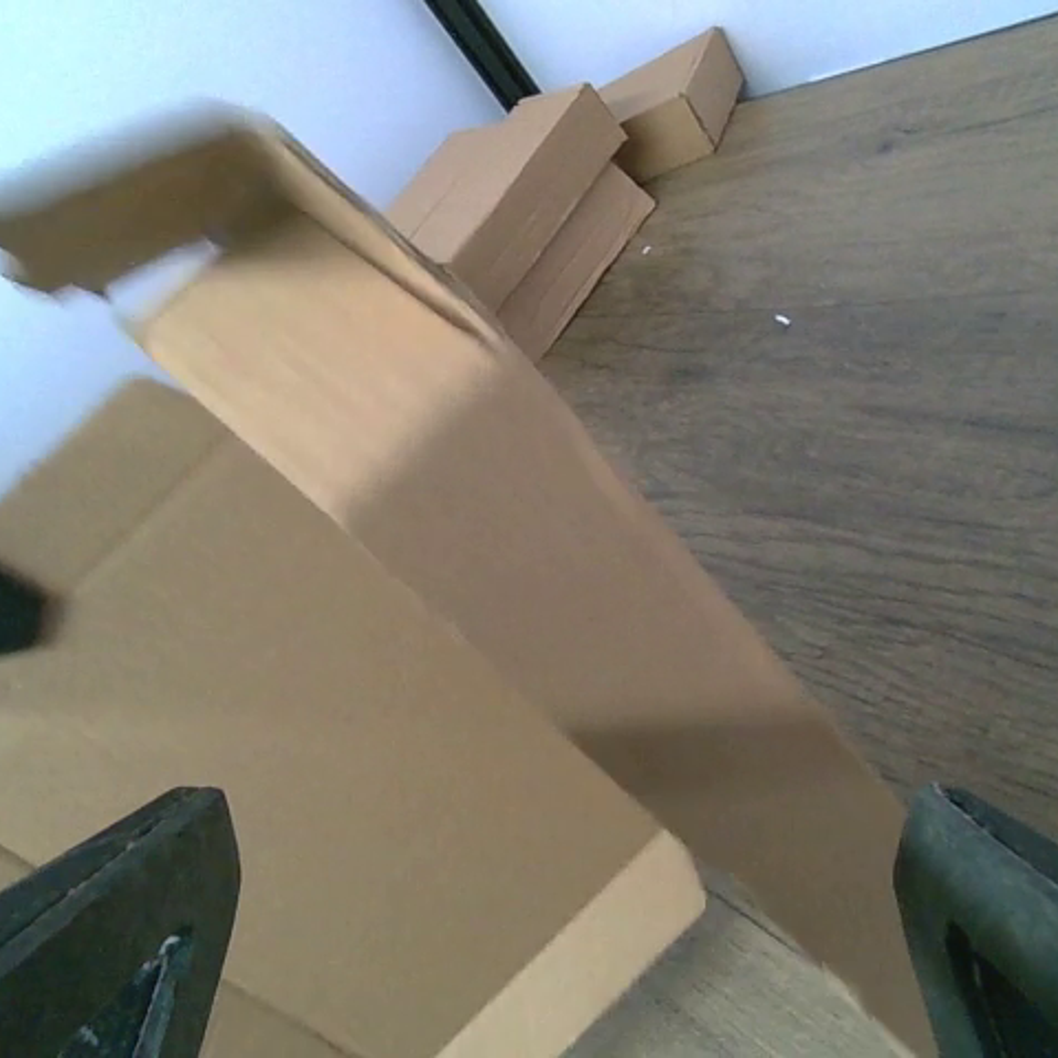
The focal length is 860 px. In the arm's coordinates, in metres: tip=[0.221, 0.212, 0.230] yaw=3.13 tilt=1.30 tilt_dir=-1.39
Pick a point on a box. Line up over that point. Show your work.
Box: at (404, 728)
Going straight down, the gripper lands: below the image
Gap right in the image ≈ -0.112 m
Gap up in the image ≈ 0.097 m
Image right, in the arm's axes = (cos(yaw), sin(yaw)) = (cos(3.13), sin(3.13)) = (-1.000, 0.012)
Image up, in the arm's axes = (-sin(yaw), cos(yaw)) = (-0.012, -1.000)
Move = gap right · image right + gap up · image up = -0.112 · (-1.000, 0.012) + 0.097 · (-0.012, -1.000) = (0.111, -0.098) m
Target = tip + move = (0.221, 0.212) + (0.111, -0.098) = (0.332, 0.114) m
Distance to move = √(0.111² + (-0.098)²) = 0.148 m
Lined up before moving (within 0.02 m)? 0.148 ≥ 0.02, so no
